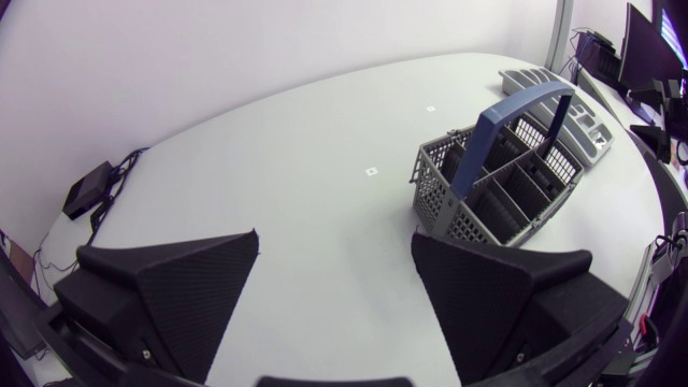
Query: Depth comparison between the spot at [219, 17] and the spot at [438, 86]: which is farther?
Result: The spot at [438, 86] is the farther one.
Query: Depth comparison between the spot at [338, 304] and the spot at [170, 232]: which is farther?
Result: The spot at [170, 232] is the farther one.
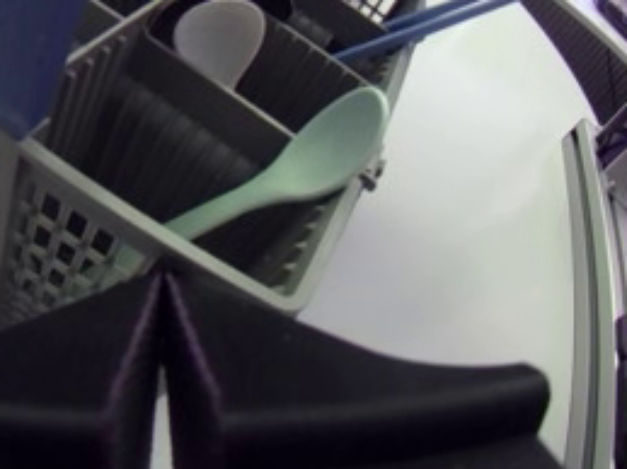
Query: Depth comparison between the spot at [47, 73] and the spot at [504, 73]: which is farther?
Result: The spot at [504, 73] is the farther one.
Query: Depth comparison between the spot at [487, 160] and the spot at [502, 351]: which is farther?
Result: The spot at [487, 160] is the farther one.
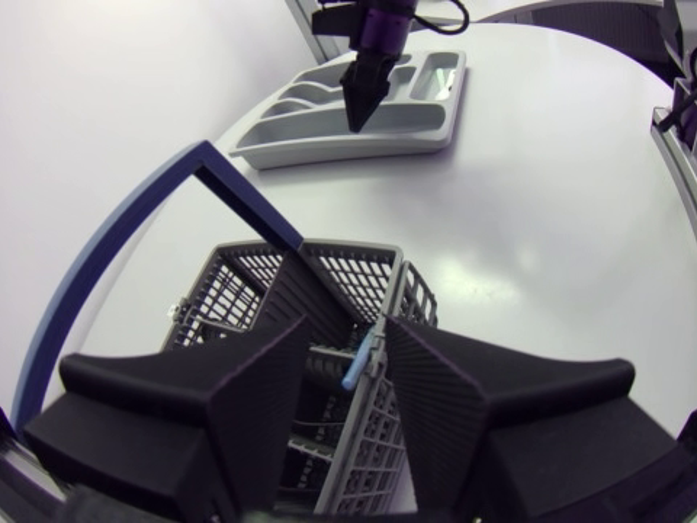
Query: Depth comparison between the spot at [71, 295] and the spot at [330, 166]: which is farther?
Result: The spot at [330, 166] is the farther one.
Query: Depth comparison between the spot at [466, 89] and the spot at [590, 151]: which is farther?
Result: The spot at [466, 89] is the farther one.
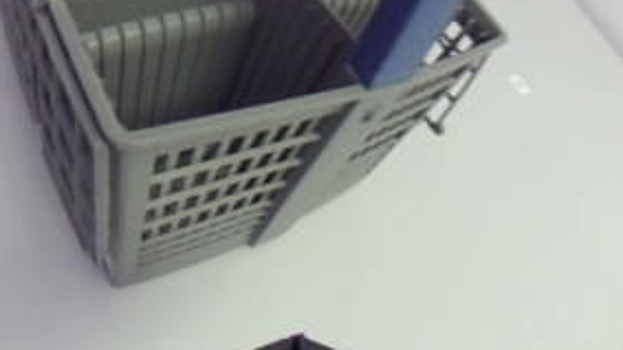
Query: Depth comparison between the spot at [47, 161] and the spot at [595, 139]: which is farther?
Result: The spot at [595, 139] is the farther one.
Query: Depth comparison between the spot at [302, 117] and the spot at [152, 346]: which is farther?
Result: The spot at [152, 346] is the farther one.
